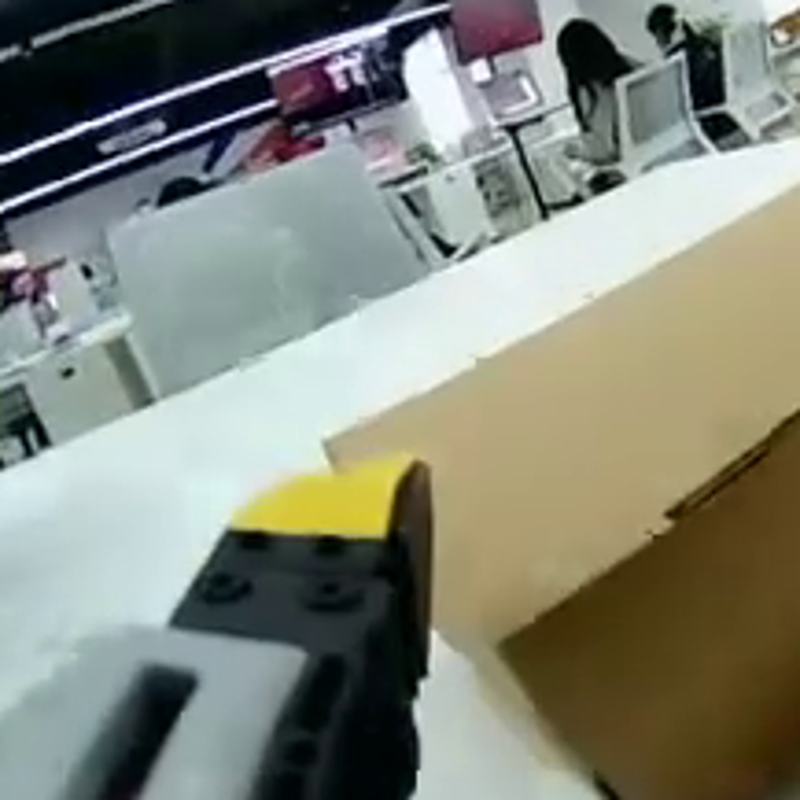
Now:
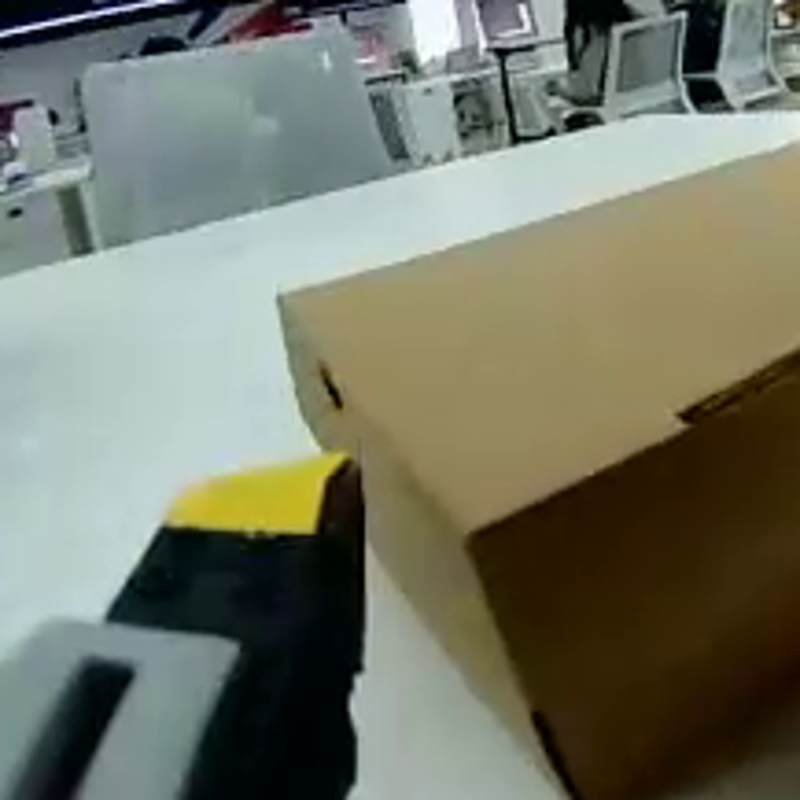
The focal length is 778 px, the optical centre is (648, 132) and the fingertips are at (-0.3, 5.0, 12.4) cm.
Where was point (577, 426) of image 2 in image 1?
[606, 514]
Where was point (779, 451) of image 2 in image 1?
[782, 513]
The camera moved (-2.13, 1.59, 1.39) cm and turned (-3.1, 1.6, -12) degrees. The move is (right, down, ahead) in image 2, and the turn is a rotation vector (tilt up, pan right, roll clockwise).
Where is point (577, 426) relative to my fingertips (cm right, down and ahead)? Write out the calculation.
In image 1: (606, 514)
Lens distortion: too large to triangulate
Estimated depth ≈ 12.4 cm
Right of the camera ≈ -1.2 cm
Down from the camera ≈ 4.9 cm
Offset = (right, down, depth) - fingertips = (-1.2, 4.9, 12.4) - (-0.3, 5.0, 12.4) = (-0.9, -0.1, 0.0) cm
Between the fingers? yes
